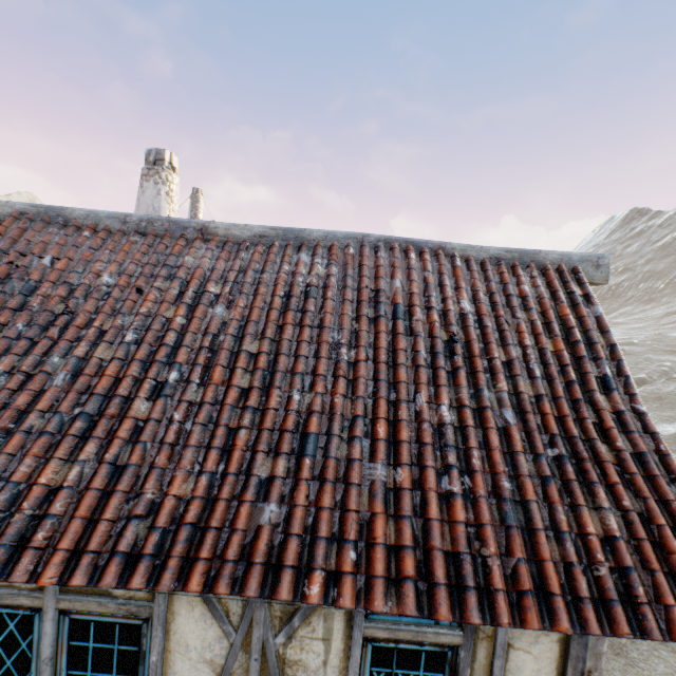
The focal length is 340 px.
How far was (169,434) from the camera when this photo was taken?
9.49 ft

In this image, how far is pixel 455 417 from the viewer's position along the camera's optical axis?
3.20 m

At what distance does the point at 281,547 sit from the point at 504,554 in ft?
5.46

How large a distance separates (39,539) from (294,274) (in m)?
3.24

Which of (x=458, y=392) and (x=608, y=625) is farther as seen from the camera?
(x=458, y=392)

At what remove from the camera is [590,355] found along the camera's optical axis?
3.71m

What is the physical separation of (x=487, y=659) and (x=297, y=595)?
5.77ft

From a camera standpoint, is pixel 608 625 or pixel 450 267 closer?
pixel 608 625

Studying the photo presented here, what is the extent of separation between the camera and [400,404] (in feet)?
10.5

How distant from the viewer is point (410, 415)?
3.19 m

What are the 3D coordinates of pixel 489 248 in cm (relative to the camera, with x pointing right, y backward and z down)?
(205, -457, -121)

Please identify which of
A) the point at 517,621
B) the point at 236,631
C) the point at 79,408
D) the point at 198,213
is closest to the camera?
the point at 517,621

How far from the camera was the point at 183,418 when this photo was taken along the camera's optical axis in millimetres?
3016

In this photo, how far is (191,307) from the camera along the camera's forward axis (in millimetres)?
3822

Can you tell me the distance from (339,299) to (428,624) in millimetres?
3123

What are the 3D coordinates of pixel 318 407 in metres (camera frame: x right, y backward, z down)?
(-0.18, -3.14, 0.64)

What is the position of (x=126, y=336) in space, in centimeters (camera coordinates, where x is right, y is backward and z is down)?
(-219, -350, -2)

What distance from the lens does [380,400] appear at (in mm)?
3215

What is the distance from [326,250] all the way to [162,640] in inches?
165

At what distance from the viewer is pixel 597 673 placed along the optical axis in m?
2.84

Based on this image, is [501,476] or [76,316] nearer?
[501,476]

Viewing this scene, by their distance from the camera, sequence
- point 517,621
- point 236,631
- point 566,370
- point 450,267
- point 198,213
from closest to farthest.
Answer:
point 517,621
point 236,631
point 566,370
point 450,267
point 198,213

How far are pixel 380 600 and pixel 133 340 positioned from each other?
127 inches
